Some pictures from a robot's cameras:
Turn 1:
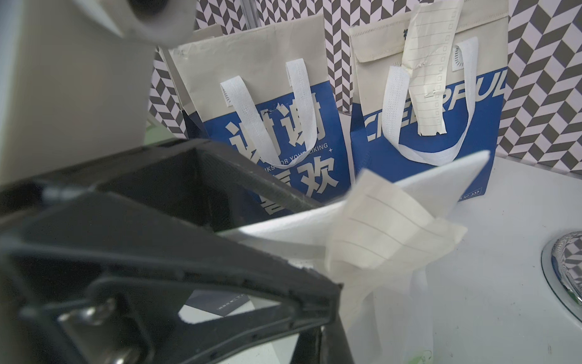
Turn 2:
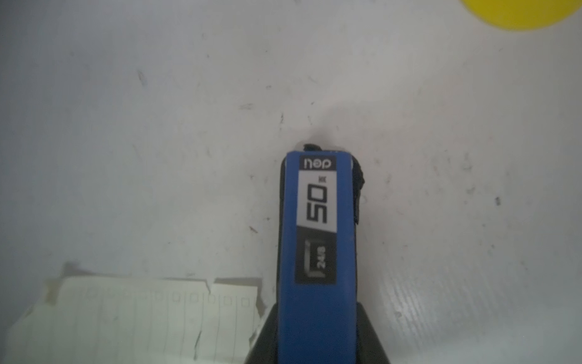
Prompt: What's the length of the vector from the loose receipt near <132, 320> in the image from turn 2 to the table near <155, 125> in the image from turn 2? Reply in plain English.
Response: The real-world distance between the loose receipt near <132, 320> in the image from turn 2 and the table near <155, 125> in the image from turn 2 is approximately 10.5 cm.

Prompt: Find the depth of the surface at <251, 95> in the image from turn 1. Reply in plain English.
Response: In camera coordinates, the surface at <251, 95> in the image from turn 1 has a depth of 27.4 cm.

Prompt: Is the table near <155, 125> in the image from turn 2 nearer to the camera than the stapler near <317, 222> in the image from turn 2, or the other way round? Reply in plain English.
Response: The stapler near <317, 222> in the image from turn 2 and the table near <155, 125> in the image from turn 2 differ in depth, and the closer of them is the stapler.

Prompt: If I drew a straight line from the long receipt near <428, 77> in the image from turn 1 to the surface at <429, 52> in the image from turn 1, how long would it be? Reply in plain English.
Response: A string stretched from the long receipt near <428, 77> in the image from turn 1 to the surface at <429, 52> in the image from turn 1 would measure 2.4 cm.

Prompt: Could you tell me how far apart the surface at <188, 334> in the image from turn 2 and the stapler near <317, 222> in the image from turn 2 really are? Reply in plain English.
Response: Measured in 3D, the distance from the surface at <188, 334> in the image from turn 2 to the stapler near <317, 222> in the image from turn 2 is 10.1 cm.

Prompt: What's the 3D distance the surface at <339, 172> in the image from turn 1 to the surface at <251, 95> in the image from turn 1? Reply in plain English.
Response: Between the surface at <339, 172> in the image from turn 1 and the surface at <251, 95> in the image from turn 1, the distance is 18.1 cm.

